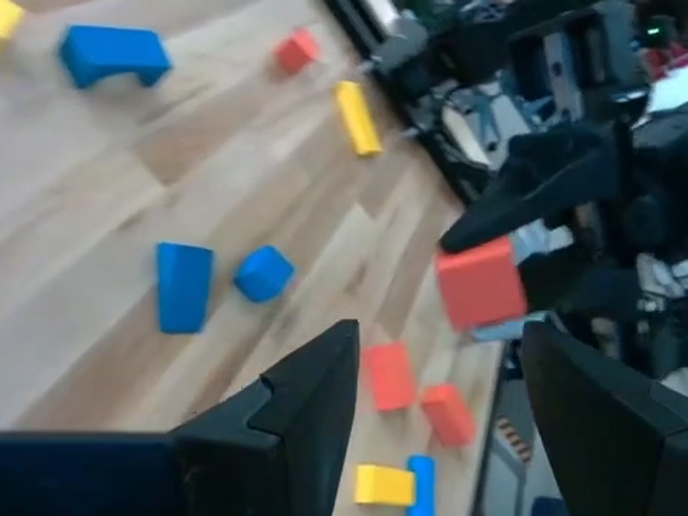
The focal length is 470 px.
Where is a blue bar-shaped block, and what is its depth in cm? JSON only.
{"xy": [421, 464], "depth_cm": 45.4}
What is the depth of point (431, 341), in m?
0.555
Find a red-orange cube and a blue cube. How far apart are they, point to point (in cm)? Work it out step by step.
Red-orange cube: pixel (481, 289), depth ≈ 18.3 cm
Blue cube: pixel (265, 273), depth ≈ 36.2 cm
Offset across the image ≈ 14.0 cm
Depth offset = 36.2 − 18.3 = 17.9 cm
Straight-line distance = √(offset across the image² + depth offset²) = √(14.0² + 17.9²) = 22.7 cm
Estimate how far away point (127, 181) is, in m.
0.329
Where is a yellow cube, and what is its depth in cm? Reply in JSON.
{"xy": [385, 483], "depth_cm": 41.2}
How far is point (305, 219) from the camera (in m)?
0.455
